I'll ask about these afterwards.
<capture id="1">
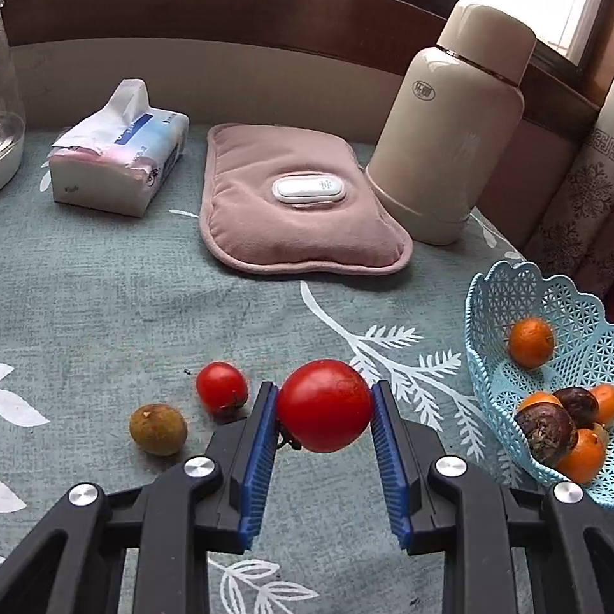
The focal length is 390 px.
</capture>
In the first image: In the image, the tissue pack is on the left.
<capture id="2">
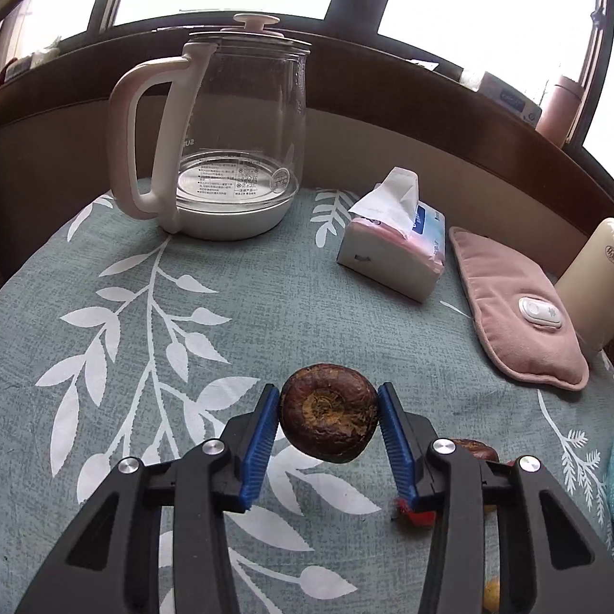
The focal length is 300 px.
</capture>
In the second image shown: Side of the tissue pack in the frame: right.
